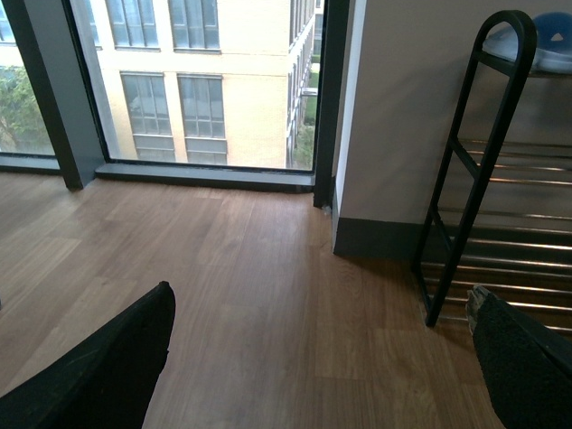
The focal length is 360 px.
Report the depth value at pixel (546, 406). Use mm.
roughly 71 mm
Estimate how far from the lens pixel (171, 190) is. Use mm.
roughly 1237 mm
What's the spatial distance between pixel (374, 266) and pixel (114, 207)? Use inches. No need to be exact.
roughly 32 in
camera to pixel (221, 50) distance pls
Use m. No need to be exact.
roughly 1.10 m
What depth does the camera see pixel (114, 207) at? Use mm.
roughly 1138 mm
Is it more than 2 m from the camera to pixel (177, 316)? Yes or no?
no
